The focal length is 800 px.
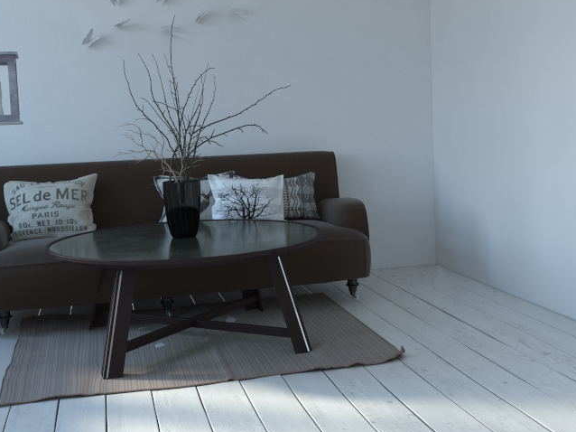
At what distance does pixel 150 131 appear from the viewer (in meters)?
5.04

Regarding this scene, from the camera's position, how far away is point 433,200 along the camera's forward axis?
218 inches

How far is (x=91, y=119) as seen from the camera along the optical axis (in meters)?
4.94

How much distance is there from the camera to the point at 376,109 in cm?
536

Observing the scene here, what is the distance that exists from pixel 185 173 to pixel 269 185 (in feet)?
3.19

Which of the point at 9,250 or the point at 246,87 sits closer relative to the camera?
the point at 9,250

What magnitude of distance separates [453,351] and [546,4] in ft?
5.96

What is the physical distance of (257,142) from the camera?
520 centimetres

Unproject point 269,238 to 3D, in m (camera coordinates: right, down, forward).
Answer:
(-0.09, 0.10, 3.72)

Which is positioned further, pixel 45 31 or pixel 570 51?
pixel 45 31

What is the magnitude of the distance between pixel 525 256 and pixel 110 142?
2.57 m

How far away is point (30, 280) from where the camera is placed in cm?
401

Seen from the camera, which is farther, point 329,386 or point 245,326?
point 245,326

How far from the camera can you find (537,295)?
4.29 meters

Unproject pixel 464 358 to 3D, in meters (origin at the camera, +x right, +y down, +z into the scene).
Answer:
(0.75, 0.61, 3.43)

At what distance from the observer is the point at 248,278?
427 cm

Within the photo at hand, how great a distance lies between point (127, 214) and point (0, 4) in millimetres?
1464

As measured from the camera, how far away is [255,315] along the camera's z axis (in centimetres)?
432

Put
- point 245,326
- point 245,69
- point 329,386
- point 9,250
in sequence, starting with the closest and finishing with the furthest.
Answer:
point 329,386 → point 245,326 → point 9,250 → point 245,69

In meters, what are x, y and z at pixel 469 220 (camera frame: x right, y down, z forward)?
(1.15, 0.02, 5.02)

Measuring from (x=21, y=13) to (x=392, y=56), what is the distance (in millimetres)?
2374

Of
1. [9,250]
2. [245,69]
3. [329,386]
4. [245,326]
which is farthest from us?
[245,69]

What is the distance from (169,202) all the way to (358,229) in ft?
4.11
